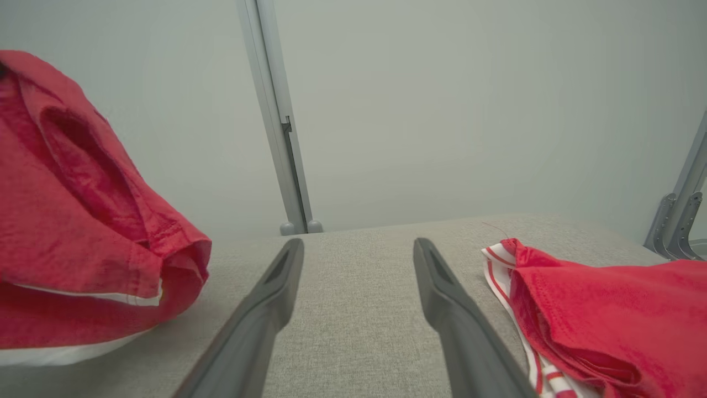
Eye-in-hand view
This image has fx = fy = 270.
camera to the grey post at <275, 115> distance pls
61.6 cm.
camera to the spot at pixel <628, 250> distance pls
29.2 cm.
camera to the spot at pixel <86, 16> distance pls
51.3 cm.
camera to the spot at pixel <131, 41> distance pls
53.8 cm.
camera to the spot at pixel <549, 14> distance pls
51.9 cm.
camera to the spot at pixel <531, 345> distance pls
18.4 cm.
